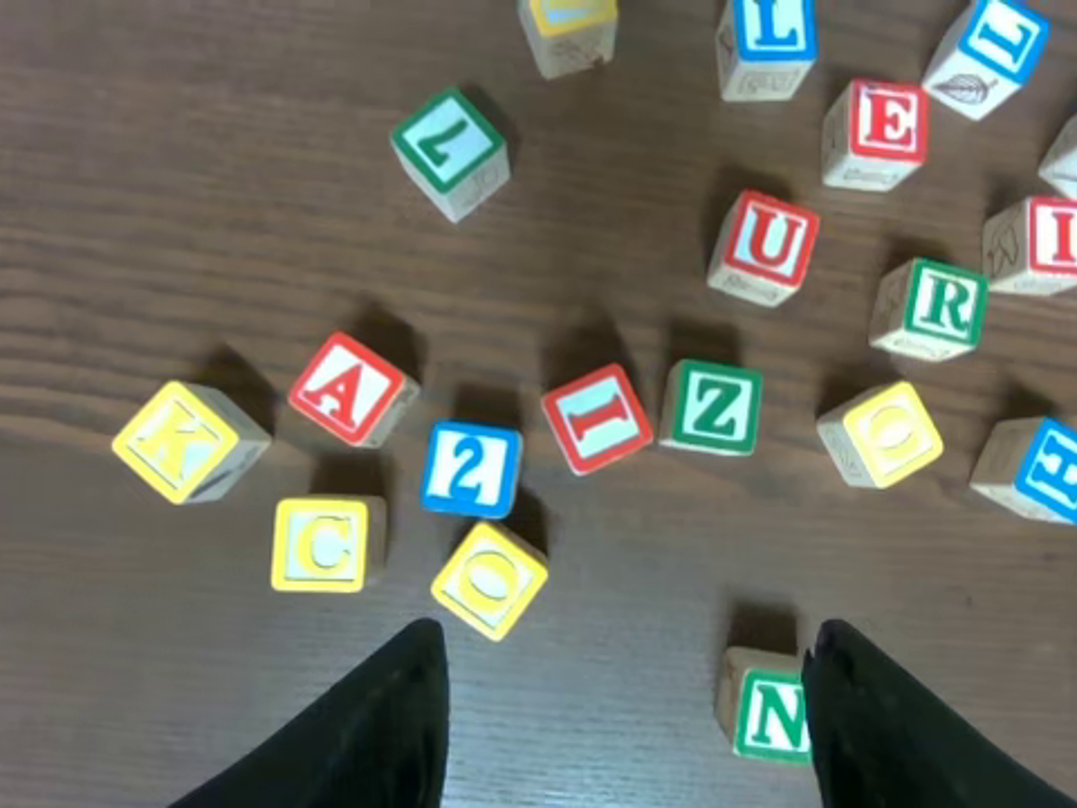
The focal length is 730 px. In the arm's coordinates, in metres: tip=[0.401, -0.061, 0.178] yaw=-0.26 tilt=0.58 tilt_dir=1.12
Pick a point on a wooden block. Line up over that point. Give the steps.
Wooden block: pixel (490, 582)
Going straight down, the gripper lands at: (562, 546)
Gap right in the image ≈ -0.024 m
Gap up in the image ≈ -0.010 m
Image right, in the arm's axes = (cos(yaw), sin(yaw)) = (cos(-0.26), sin(-0.26)) = (0.966, -0.257)
Image up, in the arm's axes = (-sin(yaw), cos(yaw)) = (0.257, 0.966)
Move = gap right * image right + gap up * image up = -0.024 * (0.966, -0.257) + (-0.010) * (0.257, 0.966) = (-0.026, -0.003) m
Goal = tip + move = (0.401, -0.061) + (-0.026, -0.003) = (0.375, -0.064) m
Length of the move = sqrt((-0.026)^2 + (-0.003)^2) = 0.026 m
Lined up already (within 0.02 m)? 0.026 >= 0.02, so no
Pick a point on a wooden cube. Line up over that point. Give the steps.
Wooden cube: pixel (873, 131)
Going straight down, the gripper lands at: (562, 546)
Gap right in the image ≈ 0.112 m
Gap up in the image ≈ 0.154 m
Image right, in the arm's axes = (cos(yaw), sin(yaw)) = (cos(-0.26), sin(-0.26)) = (0.966, -0.257)
Image up, in the arm's axes = (-sin(yaw), cos(yaw)) = (0.257, 0.966)
Move = gap right * image right + gap up * image up = 0.112 * (0.966, -0.257) + 0.154 * (0.257, 0.966) = (0.148, 0.120) m
Goal = tip + move = (0.401, -0.061) + (0.148, 0.120) = (0.549, 0.059) m
Length of the move = sqrt(0.148^2 + 0.120^2) = 0.191 m
Lined up already (within 0.02 m)? 0.191 >= 0.02, so no
